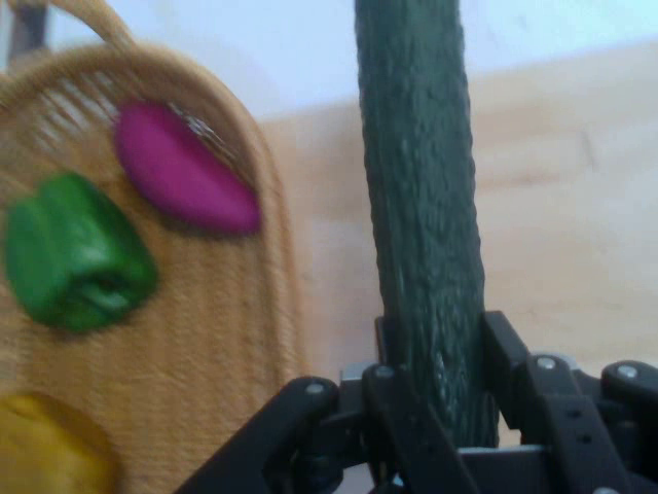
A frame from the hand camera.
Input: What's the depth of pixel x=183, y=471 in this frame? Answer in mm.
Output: 353 mm.
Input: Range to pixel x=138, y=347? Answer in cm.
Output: 38.1 cm.
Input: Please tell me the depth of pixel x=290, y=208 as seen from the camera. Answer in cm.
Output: 37.7 cm.
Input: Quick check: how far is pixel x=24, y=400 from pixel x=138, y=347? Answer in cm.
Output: 6.7 cm.
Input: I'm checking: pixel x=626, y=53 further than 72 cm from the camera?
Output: Nope.
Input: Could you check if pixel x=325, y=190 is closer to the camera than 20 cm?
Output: Nope.
